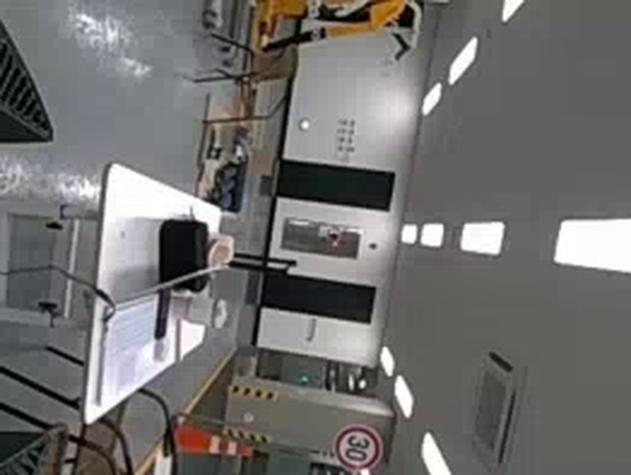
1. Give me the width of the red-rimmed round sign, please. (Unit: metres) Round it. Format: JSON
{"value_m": 0.4}
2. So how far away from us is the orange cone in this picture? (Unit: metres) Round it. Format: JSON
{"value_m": 4.8}
